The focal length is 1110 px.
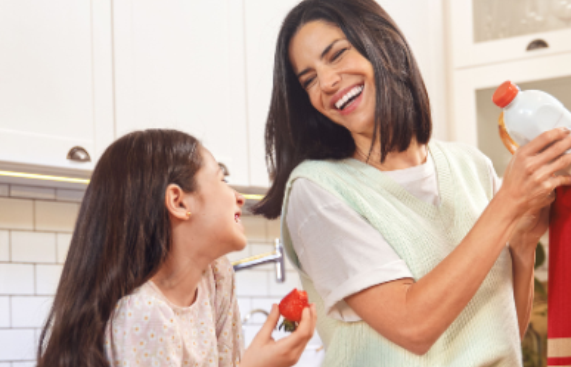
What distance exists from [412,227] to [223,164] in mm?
1610

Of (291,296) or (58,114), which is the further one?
(58,114)

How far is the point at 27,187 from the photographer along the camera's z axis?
120 inches

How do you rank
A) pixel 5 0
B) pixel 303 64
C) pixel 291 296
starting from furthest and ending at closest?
pixel 5 0 → pixel 303 64 → pixel 291 296

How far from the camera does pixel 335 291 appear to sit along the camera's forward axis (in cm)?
153

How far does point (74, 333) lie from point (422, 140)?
1.98 ft

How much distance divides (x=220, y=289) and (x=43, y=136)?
3.79 feet

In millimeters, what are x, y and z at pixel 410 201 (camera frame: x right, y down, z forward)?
(183, 26, 1636)

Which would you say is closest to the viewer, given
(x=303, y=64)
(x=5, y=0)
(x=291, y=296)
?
(x=291, y=296)

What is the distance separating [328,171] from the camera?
1.63m

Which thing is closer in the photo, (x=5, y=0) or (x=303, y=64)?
(x=303, y=64)

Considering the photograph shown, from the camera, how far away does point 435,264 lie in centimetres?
158

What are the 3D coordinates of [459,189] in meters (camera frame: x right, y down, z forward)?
(0.26, 0.01, 1.67)

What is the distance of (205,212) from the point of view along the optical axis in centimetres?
161

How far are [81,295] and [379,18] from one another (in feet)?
2.01

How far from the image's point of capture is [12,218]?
9.95 feet

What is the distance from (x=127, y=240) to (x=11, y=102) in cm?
124

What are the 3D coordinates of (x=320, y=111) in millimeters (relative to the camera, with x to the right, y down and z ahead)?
(54, -110, 1710)

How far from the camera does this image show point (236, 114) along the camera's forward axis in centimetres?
321

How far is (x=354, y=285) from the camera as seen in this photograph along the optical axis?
151 cm

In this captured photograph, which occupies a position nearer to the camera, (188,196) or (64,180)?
(188,196)

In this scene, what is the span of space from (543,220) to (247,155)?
1757 millimetres

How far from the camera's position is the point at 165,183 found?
5.22 ft
